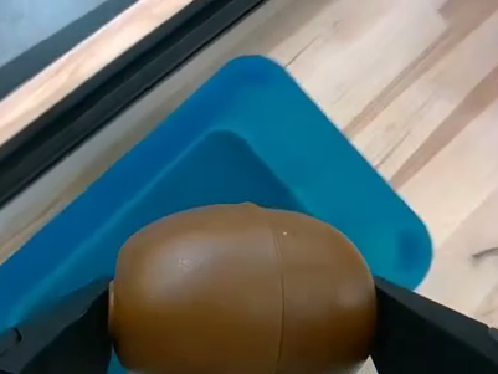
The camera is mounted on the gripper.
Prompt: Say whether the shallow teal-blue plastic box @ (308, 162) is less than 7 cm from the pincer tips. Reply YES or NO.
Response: NO.

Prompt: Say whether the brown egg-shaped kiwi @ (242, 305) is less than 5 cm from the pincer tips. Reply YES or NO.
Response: YES.

